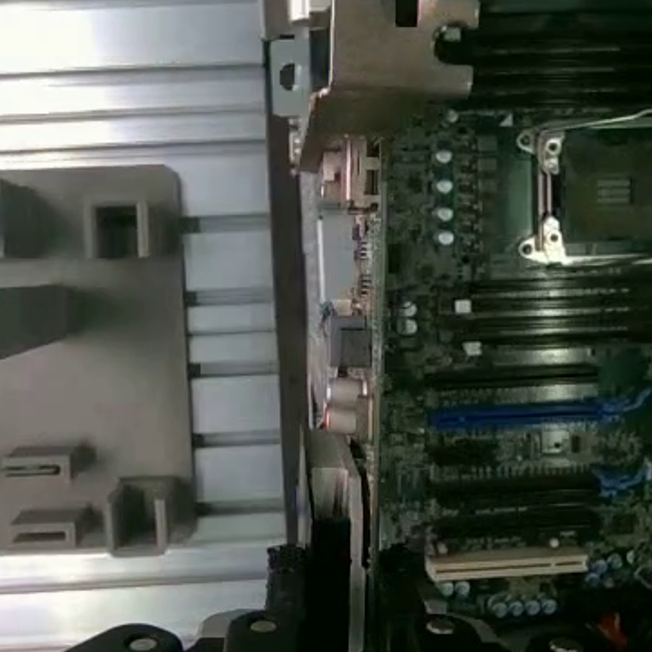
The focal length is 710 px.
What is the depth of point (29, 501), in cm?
39.2
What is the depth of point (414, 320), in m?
0.377
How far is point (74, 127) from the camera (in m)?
0.379
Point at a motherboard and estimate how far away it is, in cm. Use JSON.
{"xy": [616, 250], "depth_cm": 37.5}
